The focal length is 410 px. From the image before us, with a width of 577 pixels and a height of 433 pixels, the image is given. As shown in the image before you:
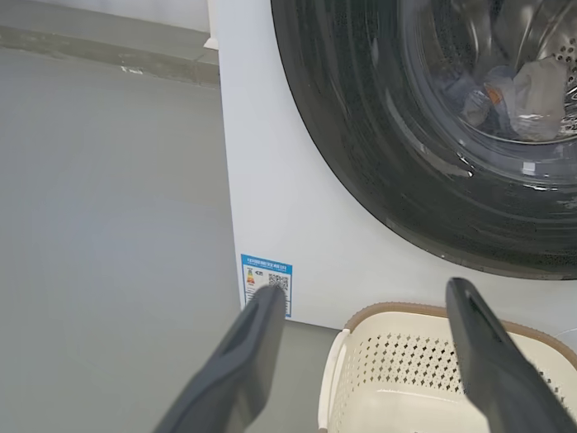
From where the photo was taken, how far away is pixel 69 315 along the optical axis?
22.31 inches

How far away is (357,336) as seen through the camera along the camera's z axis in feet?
1.405

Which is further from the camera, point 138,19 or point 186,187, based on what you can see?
point 138,19

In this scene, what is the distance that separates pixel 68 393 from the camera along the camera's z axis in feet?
1.606

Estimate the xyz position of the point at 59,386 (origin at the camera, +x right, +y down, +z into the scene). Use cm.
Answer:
(-24.9, 18.8, 49.7)

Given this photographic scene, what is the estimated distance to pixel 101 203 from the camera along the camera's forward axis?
0.723 metres

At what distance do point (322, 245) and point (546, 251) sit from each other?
0.227 metres

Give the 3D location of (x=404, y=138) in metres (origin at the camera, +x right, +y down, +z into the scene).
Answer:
(0.095, -0.065, 0.326)

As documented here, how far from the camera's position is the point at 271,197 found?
419 millimetres

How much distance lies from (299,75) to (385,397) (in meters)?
0.391

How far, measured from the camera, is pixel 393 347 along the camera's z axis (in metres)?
0.464

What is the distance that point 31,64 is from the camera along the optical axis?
106.3cm

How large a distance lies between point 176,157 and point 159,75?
0.343 metres

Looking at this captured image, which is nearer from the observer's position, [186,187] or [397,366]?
[397,366]

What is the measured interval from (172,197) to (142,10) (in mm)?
664

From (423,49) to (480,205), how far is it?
14.2 cm

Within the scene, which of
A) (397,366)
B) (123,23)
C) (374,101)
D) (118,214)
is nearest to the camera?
(374,101)

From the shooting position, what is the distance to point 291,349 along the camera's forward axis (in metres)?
0.535

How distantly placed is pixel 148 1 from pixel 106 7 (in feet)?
0.407

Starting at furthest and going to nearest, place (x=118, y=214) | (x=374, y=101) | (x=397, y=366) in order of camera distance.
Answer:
(x=118, y=214) → (x=397, y=366) → (x=374, y=101)

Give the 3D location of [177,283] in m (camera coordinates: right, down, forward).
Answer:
(-0.152, 0.094, 0.607)

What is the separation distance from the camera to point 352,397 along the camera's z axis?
1.562 ft

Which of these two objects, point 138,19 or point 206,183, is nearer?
point 206,183
